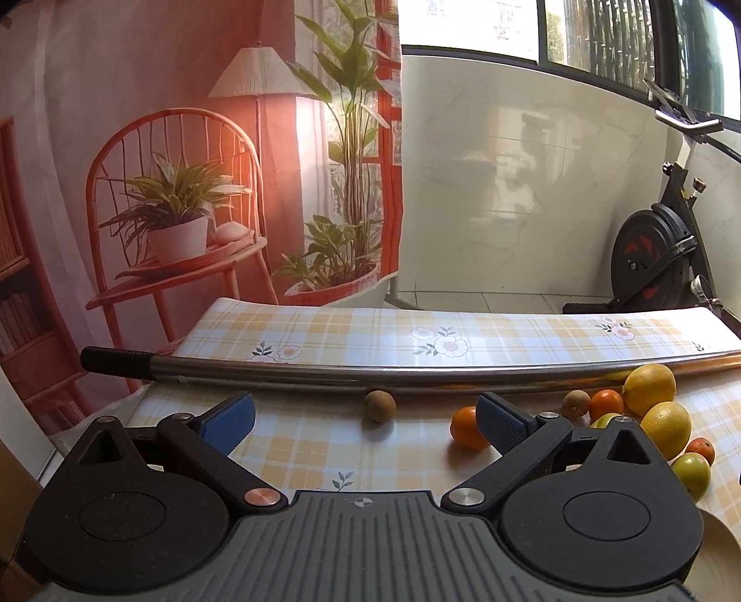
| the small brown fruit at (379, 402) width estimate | 2.6 centimetres |
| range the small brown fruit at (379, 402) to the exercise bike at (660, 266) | 122.8 centimetres |
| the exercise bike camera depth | 89.1 centimetres |
